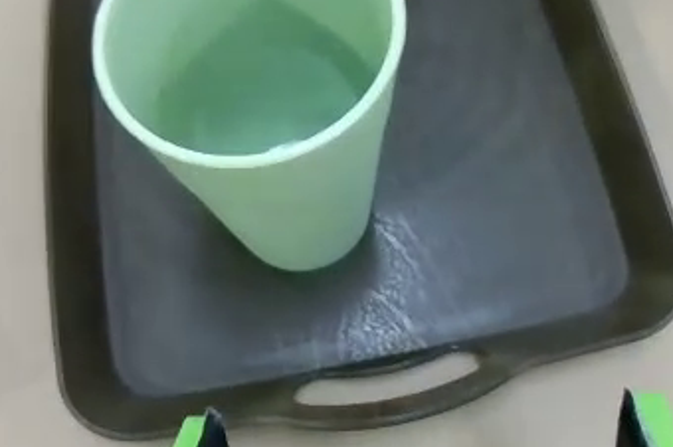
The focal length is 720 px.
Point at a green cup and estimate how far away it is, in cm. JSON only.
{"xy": [250, 32], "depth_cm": 25.9}
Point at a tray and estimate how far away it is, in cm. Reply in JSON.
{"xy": [521, 246], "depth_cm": 33.6}
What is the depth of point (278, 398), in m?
0.30
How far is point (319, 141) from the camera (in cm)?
17.8
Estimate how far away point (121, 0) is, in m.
0.20
